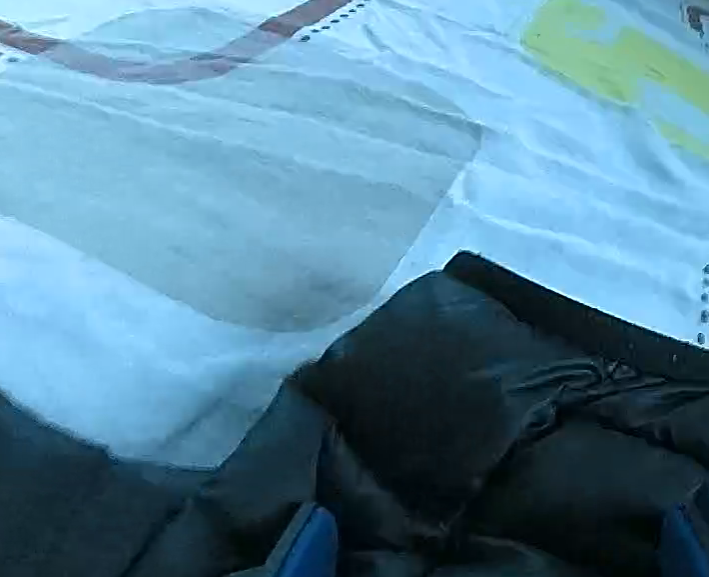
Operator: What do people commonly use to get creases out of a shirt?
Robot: A clothes iron
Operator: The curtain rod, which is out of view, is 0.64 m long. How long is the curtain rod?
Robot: The curtain rod is 0.64 m long.
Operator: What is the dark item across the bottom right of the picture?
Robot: Shiny black padded fabric
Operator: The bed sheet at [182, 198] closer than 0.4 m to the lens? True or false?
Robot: True
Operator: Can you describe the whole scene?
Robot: A shiny black padded piece of fabric, possibly a garment, lies over a pale, wrinkled cloth printed with grey, reddish and yellow-green shapes. Two blue gripper tips show at the bottom edge. The whole view has a bluish tint.
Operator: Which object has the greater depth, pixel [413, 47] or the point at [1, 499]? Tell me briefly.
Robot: Pixel [413, 47] is the farther one.
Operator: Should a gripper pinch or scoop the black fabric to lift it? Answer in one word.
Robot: Pinch
